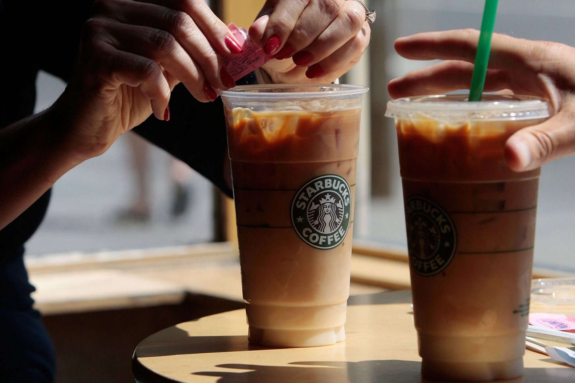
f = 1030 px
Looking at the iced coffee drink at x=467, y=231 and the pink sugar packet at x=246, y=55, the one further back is the pink sugar packet.
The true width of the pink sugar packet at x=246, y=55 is 3.5 centimetres.
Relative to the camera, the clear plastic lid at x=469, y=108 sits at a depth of 61.1 centimetres.
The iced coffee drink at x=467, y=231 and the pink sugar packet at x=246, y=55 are 24.0 centimetres apart.
